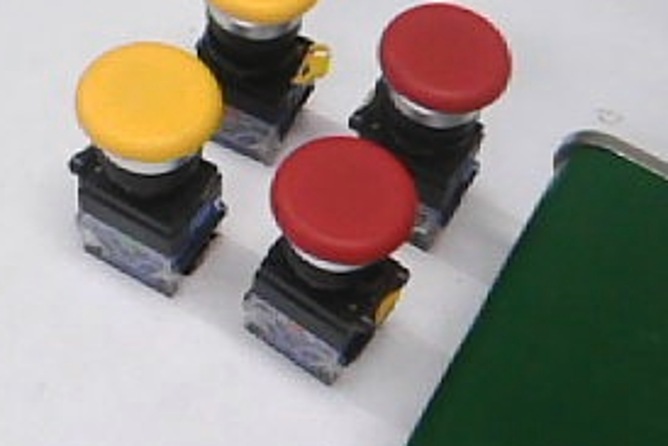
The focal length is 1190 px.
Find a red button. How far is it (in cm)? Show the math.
Position in the image: (342, 196)
Edge pixels: (271, 201), (415, 201)
Apparent size = 415 - 271 = 144 px
True size ~ 3.7 cm
Distance from the camera = focal length * true size / apparent size = 1190 * 3.7 / 144 = 30.6 cm
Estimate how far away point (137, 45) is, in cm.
32.2
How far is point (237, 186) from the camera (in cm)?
39.3
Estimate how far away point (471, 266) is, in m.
0.39
